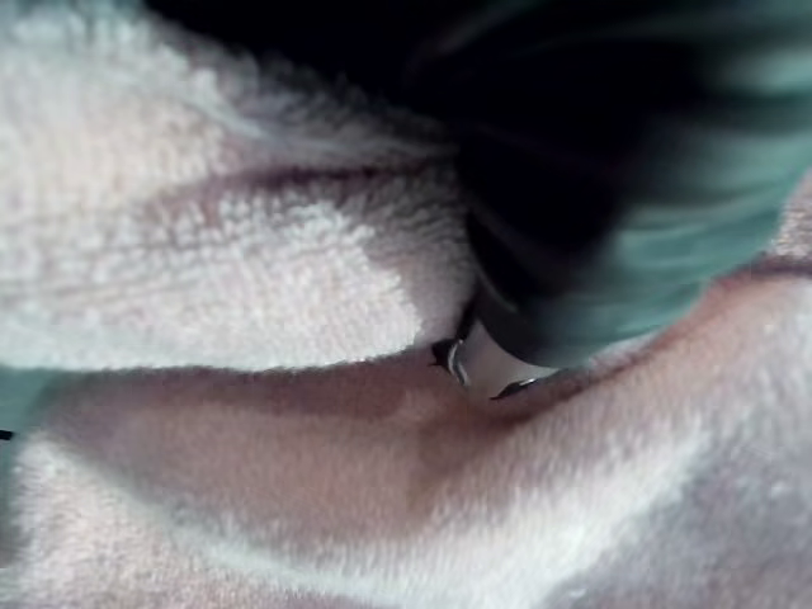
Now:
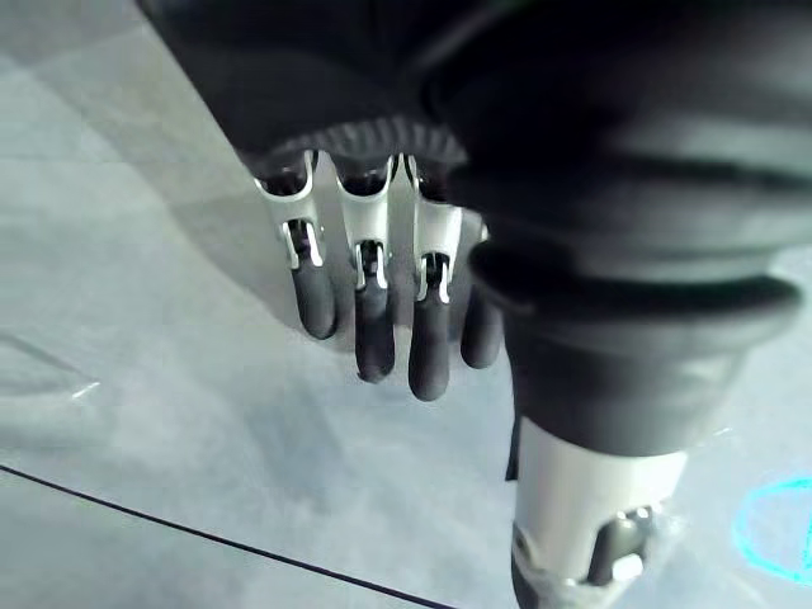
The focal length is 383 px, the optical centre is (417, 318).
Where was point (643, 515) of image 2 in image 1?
moved
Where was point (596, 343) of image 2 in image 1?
on the gripper
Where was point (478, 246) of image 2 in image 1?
on the gripper
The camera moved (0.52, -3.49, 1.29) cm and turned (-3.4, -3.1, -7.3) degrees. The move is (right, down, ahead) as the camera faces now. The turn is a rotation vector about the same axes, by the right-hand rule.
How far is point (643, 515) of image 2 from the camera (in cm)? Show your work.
Match in image 1: it moved, so can't triangulate
Estimated depth ≈ 6.4 cm
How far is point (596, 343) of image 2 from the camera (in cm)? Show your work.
Match in image 1: it moves with the camera, so can't triangulate
Estimated depth ≈ 5.2 cm
